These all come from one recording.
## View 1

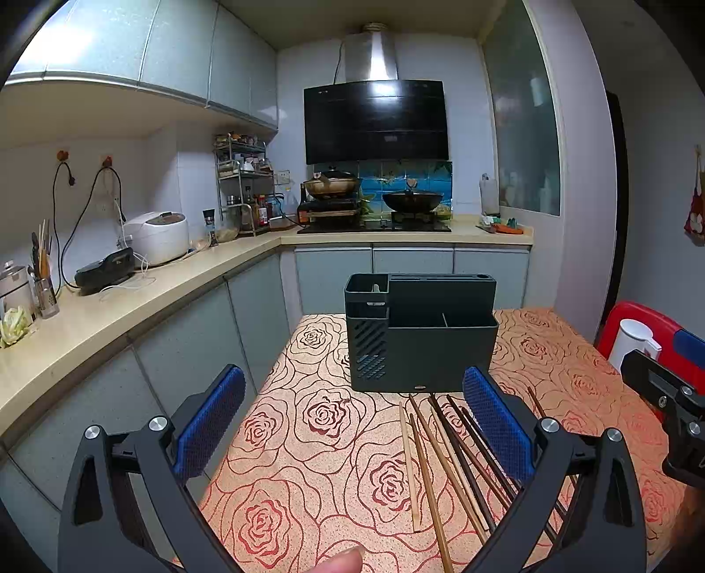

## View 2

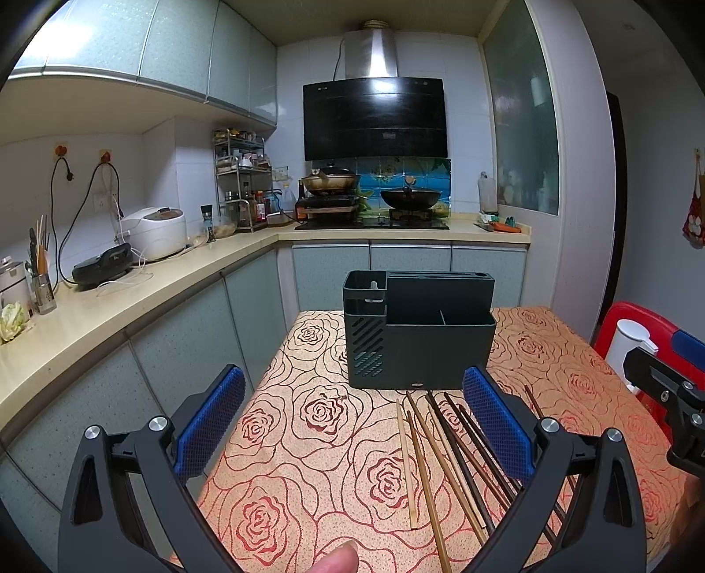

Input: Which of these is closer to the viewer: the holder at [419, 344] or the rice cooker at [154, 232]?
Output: the holder
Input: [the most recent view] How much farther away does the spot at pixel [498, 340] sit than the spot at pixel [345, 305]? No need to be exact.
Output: approximately 0.14 metres
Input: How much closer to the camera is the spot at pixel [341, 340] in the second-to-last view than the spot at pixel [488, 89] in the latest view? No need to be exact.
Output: 0.67 metres
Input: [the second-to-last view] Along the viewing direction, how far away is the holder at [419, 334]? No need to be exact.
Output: approximately 0.34 metres
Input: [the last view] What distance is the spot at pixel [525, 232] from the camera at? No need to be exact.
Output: approximately 1.07 metres
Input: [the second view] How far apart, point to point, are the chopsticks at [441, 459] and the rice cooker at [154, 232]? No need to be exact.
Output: approximately 1.09 metres
